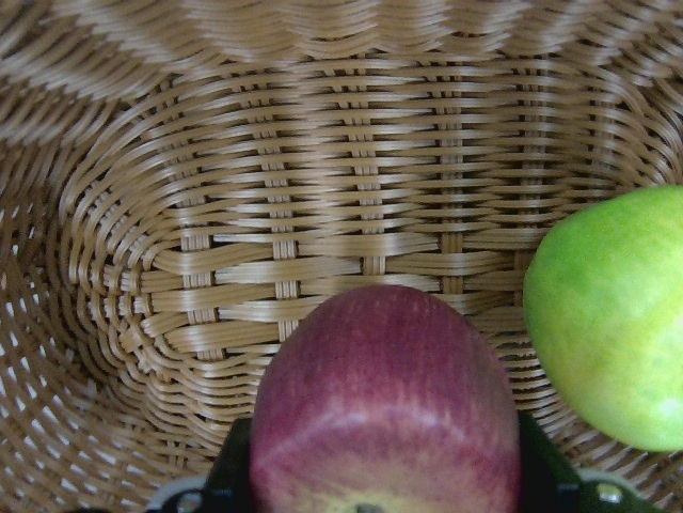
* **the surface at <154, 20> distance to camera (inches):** 6
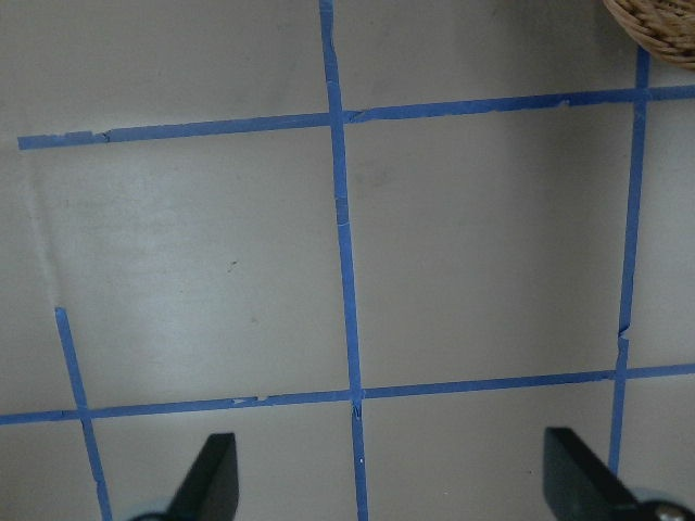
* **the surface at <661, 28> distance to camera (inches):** 12
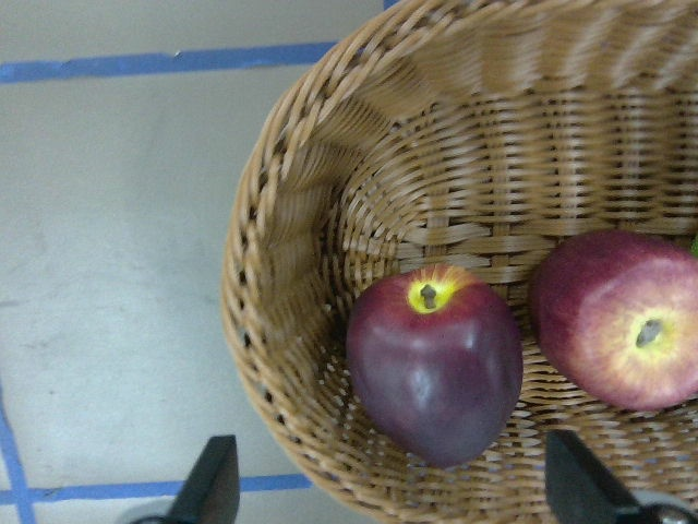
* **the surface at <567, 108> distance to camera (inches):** 10
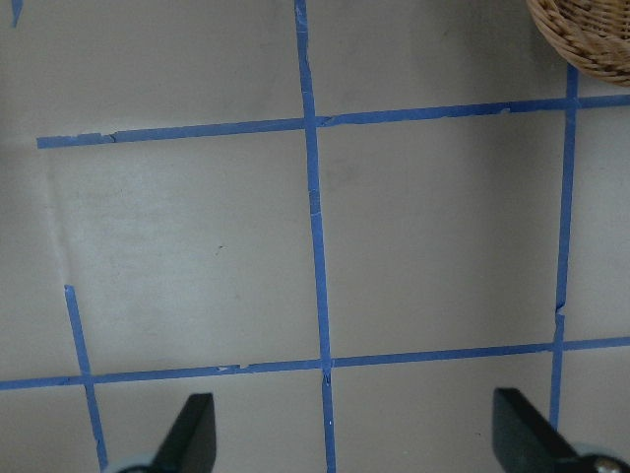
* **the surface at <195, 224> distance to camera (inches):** 17
